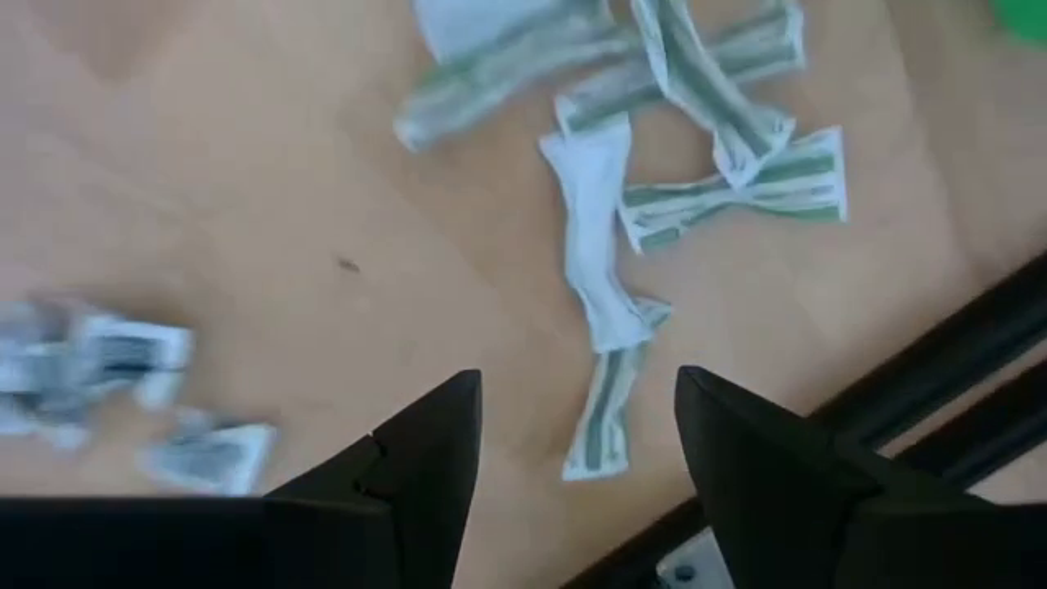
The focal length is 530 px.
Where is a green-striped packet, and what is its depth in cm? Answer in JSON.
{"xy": [797, 190], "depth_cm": 20.8}
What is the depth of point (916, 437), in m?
0.261
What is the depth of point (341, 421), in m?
0.224
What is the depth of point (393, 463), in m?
0.065
